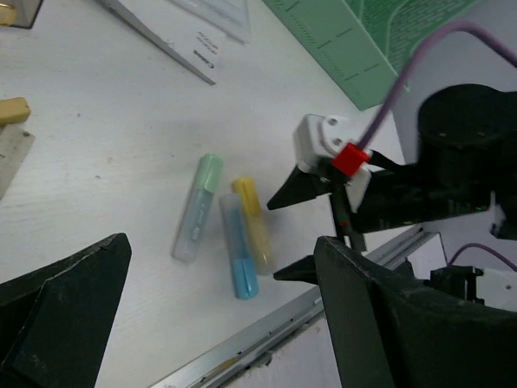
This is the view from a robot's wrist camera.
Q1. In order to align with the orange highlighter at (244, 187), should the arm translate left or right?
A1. Right, that's it.

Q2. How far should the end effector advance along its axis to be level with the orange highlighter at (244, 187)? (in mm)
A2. Looks like 180 millimeters.

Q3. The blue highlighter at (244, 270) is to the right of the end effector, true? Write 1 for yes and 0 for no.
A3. 1

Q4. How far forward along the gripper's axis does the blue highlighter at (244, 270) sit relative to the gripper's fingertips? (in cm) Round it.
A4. Roughly 10 centimeters.

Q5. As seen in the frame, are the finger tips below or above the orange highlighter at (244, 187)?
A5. The finger tips appear below the orange highlighter at (244, 187) in the frame.

